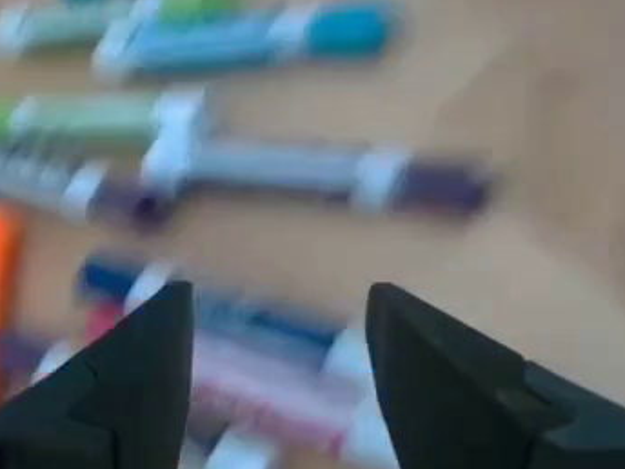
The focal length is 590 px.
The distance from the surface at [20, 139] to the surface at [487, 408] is 24.5 cm.
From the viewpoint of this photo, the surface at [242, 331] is 19.9 cm away.
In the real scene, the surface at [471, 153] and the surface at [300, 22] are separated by 7.9 cm, point to point.
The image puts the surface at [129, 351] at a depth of 7.3 cm.
